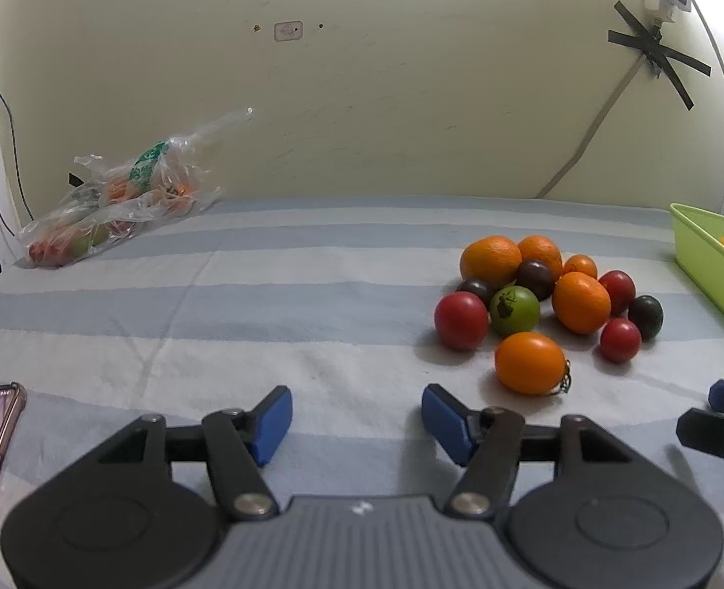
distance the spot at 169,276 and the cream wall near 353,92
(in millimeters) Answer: Roughly 296 mm
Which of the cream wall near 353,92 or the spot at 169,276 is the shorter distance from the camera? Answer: The spot at 169,276
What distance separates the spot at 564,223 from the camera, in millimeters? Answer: Roughly 359 mm
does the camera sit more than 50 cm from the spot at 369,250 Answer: No
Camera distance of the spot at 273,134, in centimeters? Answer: Roughly 42.2 cm
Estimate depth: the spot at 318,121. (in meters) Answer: Roughly 0.414 m
